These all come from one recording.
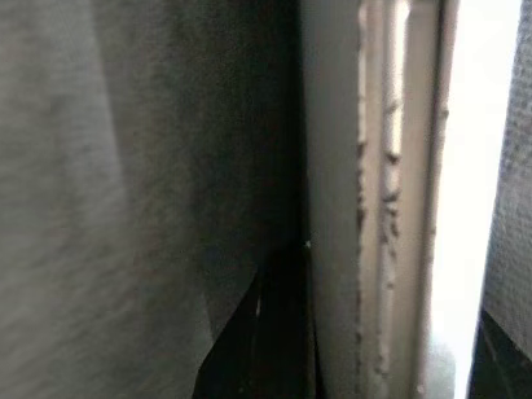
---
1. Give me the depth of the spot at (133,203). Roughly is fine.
3 inches.
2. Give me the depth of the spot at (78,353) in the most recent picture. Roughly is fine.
3 inches.
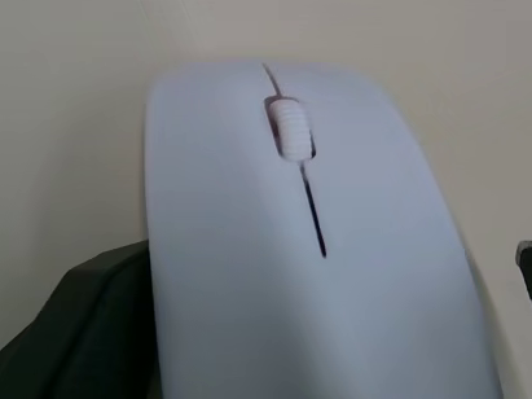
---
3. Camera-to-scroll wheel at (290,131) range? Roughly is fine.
4 inches.
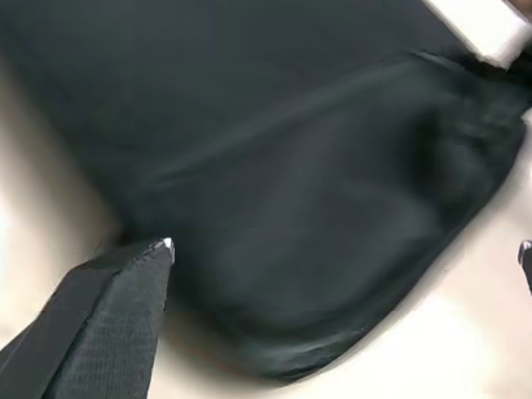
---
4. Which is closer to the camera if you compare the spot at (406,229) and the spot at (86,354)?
The spot at (86,354).
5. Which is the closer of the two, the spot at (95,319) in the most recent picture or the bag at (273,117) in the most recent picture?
The spot at (95,319) in the most recent picture.
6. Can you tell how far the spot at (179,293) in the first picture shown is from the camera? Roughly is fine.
3 inches.
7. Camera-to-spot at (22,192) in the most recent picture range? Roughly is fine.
8 inches.
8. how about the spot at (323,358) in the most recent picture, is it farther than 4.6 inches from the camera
Yes.
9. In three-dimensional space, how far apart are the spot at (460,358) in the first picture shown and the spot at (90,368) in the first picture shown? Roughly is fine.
2 inches.
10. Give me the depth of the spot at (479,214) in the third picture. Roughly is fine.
12 inches.
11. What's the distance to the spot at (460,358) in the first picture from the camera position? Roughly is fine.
2 inches.
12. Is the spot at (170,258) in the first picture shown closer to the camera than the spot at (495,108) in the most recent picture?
Yes.
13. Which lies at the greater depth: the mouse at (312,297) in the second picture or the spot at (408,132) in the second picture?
The spot at (408,132) in the second picture.
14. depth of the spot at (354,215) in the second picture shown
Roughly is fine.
3 inches.
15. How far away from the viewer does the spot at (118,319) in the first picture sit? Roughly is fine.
3 inches.
